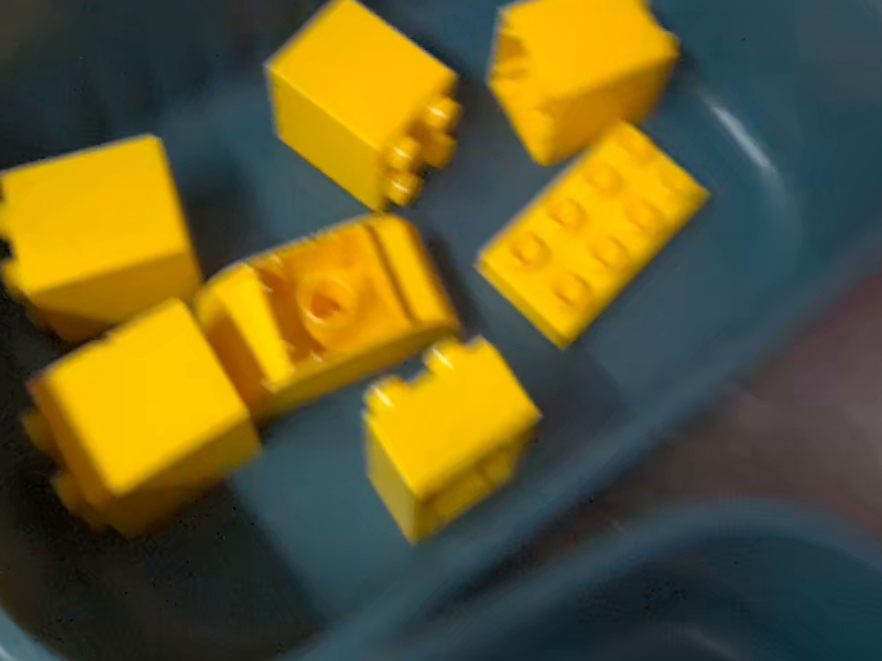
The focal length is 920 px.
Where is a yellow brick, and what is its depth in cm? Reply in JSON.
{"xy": [621, 201], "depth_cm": 26.7}
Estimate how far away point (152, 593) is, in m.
0.22
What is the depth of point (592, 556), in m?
0.17
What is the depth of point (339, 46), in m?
0.25
